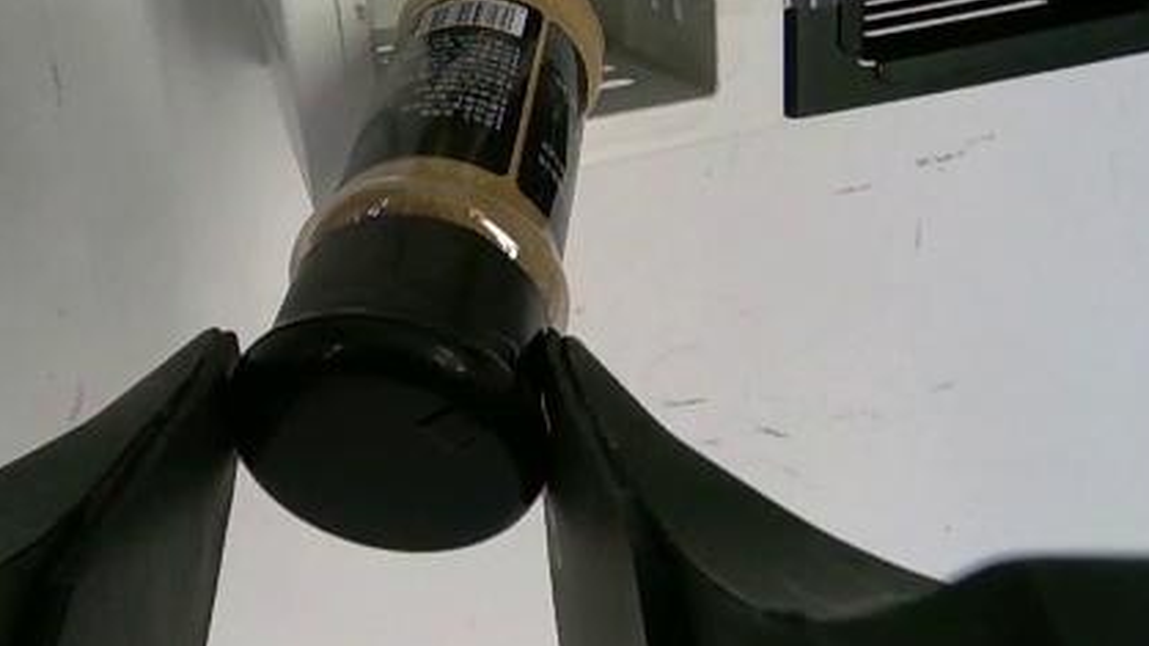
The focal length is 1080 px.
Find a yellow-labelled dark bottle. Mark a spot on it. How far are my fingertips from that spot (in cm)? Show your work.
Where the fingertips would meet: pixel (386, 331), depth ≈ 14.9 cm
Yellow-labelled dark bottle: pixel (391, 421), depth ≈ 13.2 cm
Forward = object depth − fingertip depth = 13.2 − 14.9 = -1.7 cm
Right of the fingertips ≈ 0.1 cm
Down from the fingertips ≈ 0.9 cm
Distance = √(forward² + right² + down²) = √((-1.7)² + 0.1² + 0.9²) = 1.9 cm
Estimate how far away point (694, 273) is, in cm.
40.8
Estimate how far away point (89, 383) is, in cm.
37.1
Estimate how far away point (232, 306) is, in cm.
37.2
